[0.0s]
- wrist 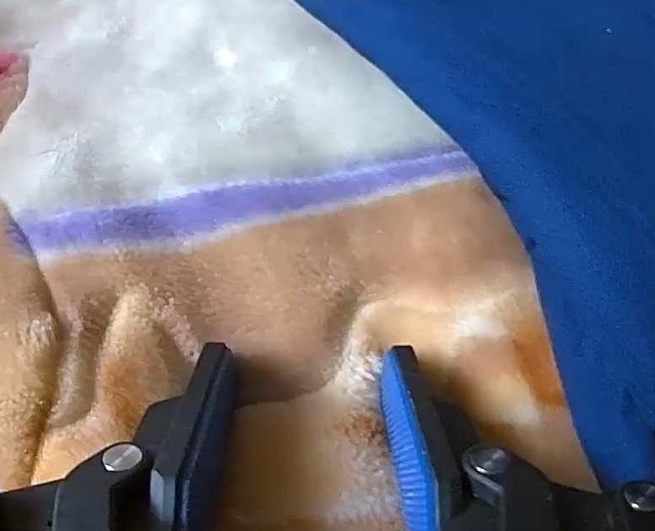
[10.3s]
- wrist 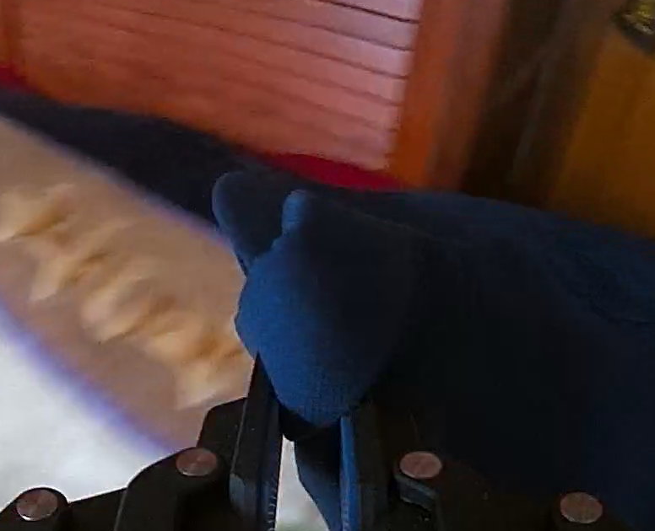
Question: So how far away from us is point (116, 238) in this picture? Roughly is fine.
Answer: ~37 cm

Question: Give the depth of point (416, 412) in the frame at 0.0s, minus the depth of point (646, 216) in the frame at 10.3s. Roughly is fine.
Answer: -70 cm

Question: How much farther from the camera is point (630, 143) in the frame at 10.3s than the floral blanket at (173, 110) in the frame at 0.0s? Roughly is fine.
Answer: 60 cm

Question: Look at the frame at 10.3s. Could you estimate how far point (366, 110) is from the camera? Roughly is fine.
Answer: ~44 cm

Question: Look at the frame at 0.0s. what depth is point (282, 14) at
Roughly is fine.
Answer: ~19 cm

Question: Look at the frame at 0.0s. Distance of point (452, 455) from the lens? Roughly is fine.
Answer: ~8 cm

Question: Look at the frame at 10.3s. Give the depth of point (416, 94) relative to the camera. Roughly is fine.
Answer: ~40 cm

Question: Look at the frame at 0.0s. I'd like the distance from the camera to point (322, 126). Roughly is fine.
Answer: ~16 cm

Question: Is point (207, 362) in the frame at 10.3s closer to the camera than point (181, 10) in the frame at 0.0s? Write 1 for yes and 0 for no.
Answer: 0

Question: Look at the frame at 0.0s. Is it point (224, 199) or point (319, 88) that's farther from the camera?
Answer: point (319, 88)

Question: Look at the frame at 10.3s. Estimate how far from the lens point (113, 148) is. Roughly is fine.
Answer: ~45 cm

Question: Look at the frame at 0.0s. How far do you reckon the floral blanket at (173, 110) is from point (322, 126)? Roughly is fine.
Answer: ~5 cm

